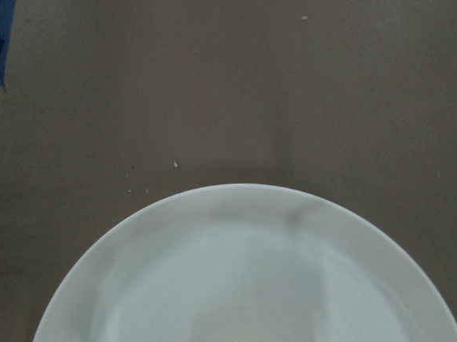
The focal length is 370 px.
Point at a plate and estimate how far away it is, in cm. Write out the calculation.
Location: (151, 277)
Endpoints: (62, 281), (430, 281)
Span in the image = 430 − 62 = 368 px
Real span ≈ 15.6 cm
Depth = focal length × real span / span in the image = 370 × 15.6 / 368 = 15.7 cm
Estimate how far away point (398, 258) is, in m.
0.158
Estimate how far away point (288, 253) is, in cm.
16.9
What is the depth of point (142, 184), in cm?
18.3
